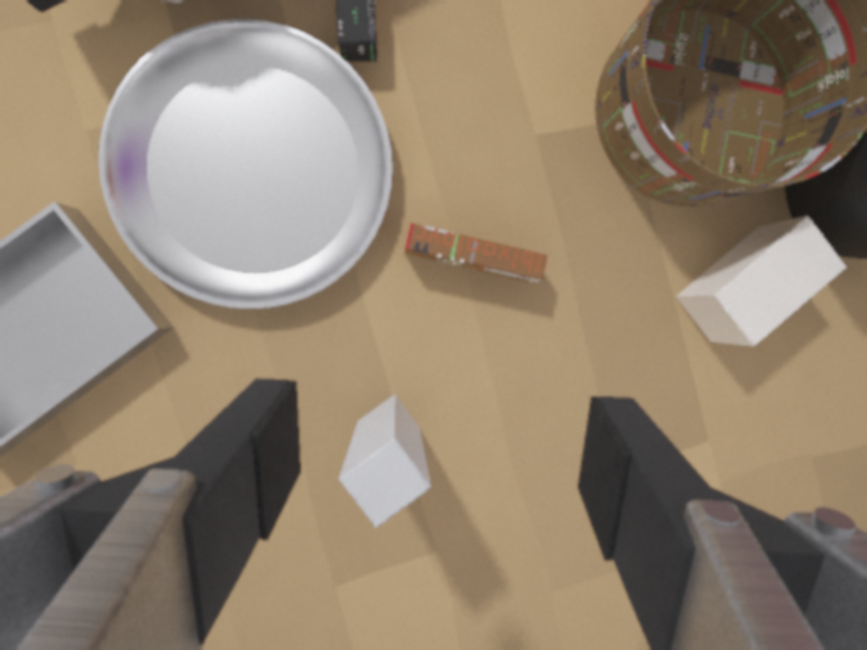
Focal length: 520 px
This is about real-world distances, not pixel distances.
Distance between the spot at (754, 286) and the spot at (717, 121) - 9.8cm
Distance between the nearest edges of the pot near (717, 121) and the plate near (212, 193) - 11.3cm
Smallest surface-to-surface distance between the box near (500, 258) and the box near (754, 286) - 8.2cm
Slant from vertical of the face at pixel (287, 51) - 61°
